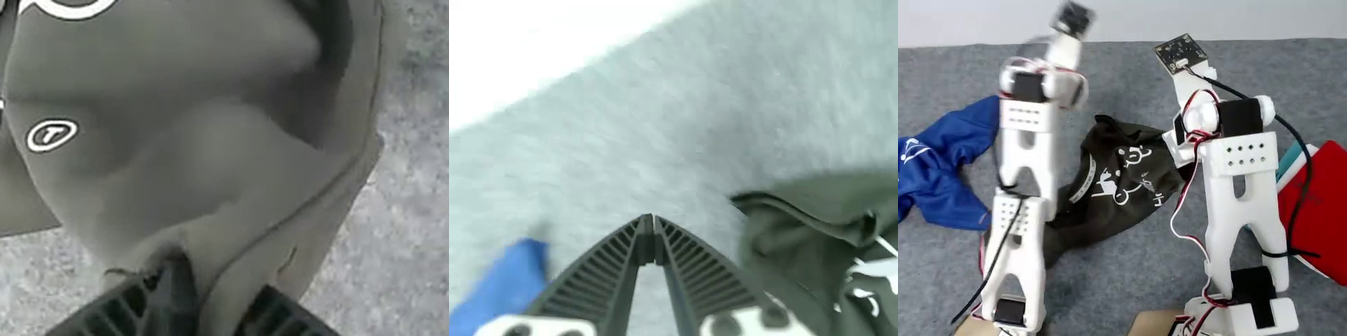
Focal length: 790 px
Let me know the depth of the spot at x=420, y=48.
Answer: 27.6 centimeters
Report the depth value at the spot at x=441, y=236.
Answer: 28.4 centimeters
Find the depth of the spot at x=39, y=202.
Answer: 24.5 centimeters
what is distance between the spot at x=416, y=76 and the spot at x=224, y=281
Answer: 17.2 centimeters
